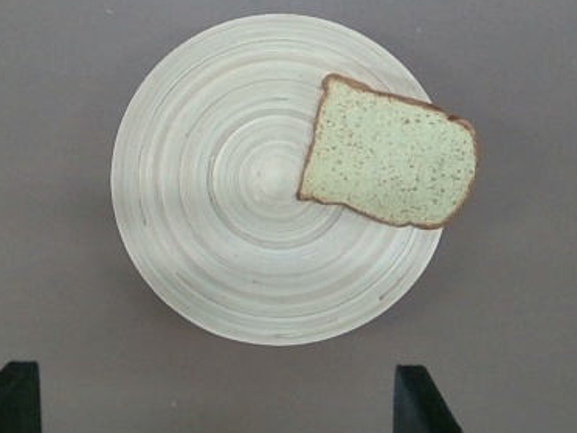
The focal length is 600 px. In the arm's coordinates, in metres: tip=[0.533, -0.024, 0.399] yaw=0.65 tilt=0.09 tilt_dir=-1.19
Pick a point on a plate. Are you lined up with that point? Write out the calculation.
Plate: at (261, 266)
Where the gripper would land: (256, 143)
Error right in the picture ≈ 0.002 m
Error up in the picture ≈ -0.115 m
Picture right, in the arm's axes = (cos(yaw), sin(yaw)) = (cos(0.65), sin(0.65)) = (0.796, 0.605)
Picture up, in the arm's axes = (-sin(yaw), cos(yaw)) = (-0.605, 0.796)
Move = error right × picture right + error up × picture up = 0.002 × (0.796, 0.605) + (-0.115) × (-0.605, 0.796) = (0.071, -0.090) m
Goal = tip + move = (0.533, -0.024) + (0.071, -0.090) = (0.604, -0.114) m
Distance to move = √(0.071² + (-0.090)²) = 0.115 m
Lined up (within 0.02 m)? 0.115 ≥ 0.02, so no
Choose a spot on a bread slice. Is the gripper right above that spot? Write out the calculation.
Bread slice: at (393, 159)
Where the gripper would land: (256, 143)
Error right in the picture ≈ 0.118 m
Error up in the picture ≈ -0.010 m
Picture right, in the arm's axes = (cos(yaw), sin(yaw)) = (cos(0.65), sin(0.65)) = (0.796, 0.605)
Picture up, in the arm's axes = (-sin(yaw), cos(yaw)) = (-0.605, 0.796)
Move = error right × picture right + error up × picture up = 0.118 × (0.796, 0.605) + (-0.010) × (-0.605, 0.796) = (0.100, 0.063) m
Goal = tip + move = (0.533, -0.024) + (0.100, 0.063) = (0.633, 0.039) m
Distance to move = √(0.100² + 0.063²) = 0.118 m
Lined up (within 0.02 m)? 0.118 ≥ 0.02, so no
